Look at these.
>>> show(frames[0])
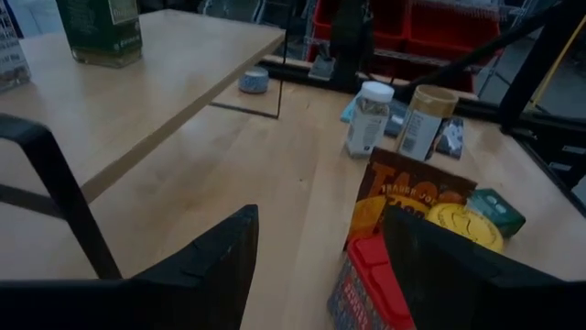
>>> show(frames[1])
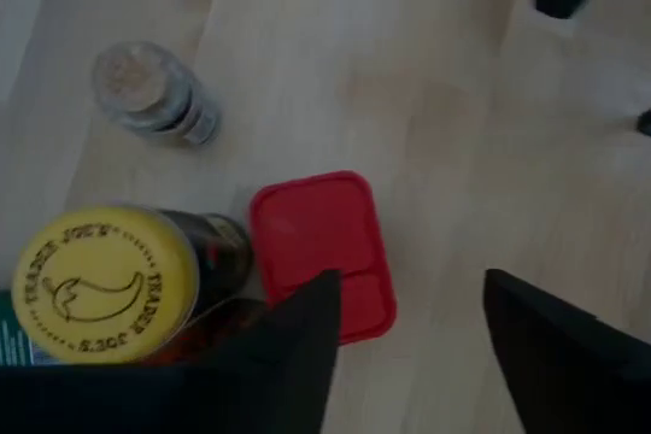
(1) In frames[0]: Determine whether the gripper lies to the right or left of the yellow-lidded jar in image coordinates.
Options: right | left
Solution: left
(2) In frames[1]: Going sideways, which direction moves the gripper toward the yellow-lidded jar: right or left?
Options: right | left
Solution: left
